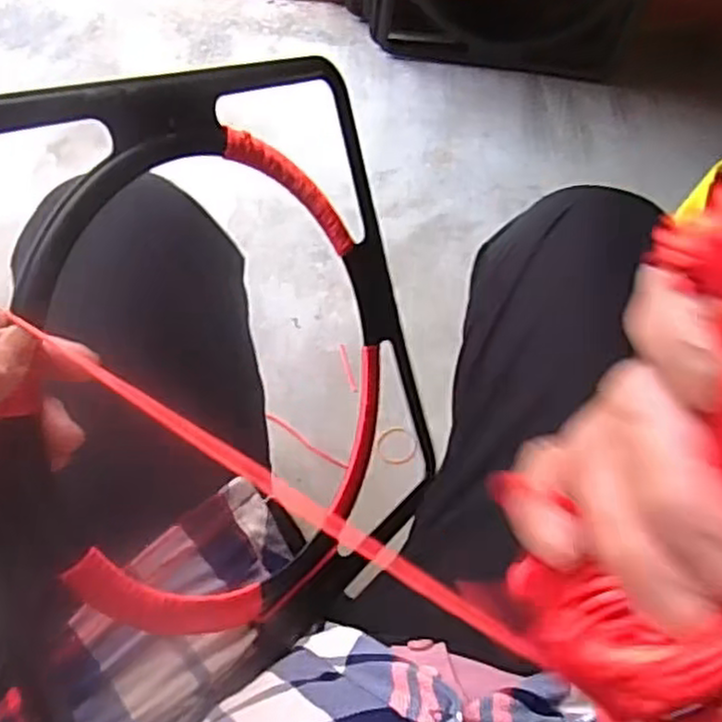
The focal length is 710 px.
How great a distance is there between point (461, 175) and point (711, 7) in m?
0.39

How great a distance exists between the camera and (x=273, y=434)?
2.727ft

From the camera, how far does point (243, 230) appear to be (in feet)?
2.87

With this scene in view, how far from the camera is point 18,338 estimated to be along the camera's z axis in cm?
28.2

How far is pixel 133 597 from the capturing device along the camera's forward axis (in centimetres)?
34.3

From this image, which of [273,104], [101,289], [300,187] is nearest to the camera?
[300,187]

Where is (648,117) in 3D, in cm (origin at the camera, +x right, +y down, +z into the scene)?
(37.0, -31.7, 92.9)

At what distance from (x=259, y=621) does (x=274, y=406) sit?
0.43m

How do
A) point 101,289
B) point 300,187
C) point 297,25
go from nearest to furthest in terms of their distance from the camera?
point 300,187
point 101,289
point 297,25

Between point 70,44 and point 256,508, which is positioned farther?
point 70,44

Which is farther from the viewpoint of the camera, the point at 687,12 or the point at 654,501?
the point at 687,12

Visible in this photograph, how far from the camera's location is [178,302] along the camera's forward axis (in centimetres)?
74.8

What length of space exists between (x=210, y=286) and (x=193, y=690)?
45.5 cm

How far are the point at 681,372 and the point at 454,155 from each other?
2.588 feet

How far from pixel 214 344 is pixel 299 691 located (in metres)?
0.47

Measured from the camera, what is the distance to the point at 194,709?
377mm

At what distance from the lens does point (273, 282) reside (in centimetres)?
85.8

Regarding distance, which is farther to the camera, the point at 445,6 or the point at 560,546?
the point at 445,6

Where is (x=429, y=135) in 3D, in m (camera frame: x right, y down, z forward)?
(0.089, -0.301, 0.933)

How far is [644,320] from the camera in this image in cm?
19.0

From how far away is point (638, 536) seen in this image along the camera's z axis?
0.18 meters

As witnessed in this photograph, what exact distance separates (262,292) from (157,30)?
16.39 inches

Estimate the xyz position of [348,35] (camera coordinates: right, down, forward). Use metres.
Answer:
(-0.017, -0.451, 0.954)
